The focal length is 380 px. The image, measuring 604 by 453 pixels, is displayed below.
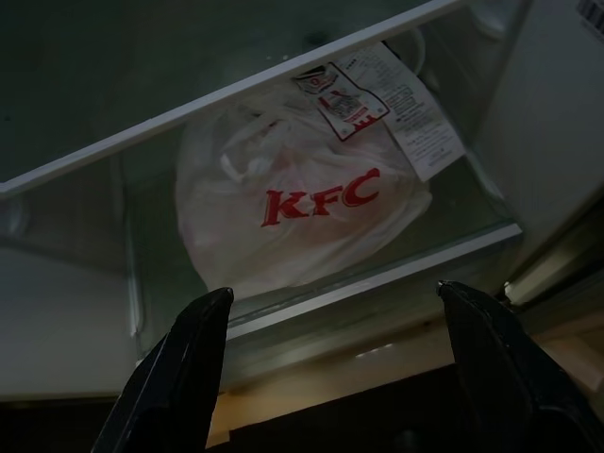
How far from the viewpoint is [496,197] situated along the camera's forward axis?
1.261 ft

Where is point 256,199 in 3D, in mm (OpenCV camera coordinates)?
(-40, -22, 338)

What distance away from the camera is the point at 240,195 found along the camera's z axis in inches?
13.31

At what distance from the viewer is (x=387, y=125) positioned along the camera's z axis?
0.350 metres

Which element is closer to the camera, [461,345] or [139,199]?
[461,345]

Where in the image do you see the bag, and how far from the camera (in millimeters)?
(302, 209), 342 millimeters

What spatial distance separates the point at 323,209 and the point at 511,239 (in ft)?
0.637

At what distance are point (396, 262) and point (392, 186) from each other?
3.36 inches

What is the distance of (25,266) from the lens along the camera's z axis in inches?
12.82

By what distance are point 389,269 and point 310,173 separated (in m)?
0.132

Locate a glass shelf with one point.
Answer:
(377, 277)

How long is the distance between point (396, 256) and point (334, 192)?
102mm

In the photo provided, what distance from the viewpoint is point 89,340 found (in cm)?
36.3

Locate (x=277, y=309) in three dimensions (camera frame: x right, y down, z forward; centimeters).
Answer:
(-2.4, 9.0, 40.3)

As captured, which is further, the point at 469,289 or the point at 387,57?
the point at 387,57

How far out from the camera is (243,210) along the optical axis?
1.118 feet

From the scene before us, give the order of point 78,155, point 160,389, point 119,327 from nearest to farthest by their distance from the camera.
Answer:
point 160,389, point 78,155, point 119,327

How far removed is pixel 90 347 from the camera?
36.1 centimetres

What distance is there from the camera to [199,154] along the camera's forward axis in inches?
13.52
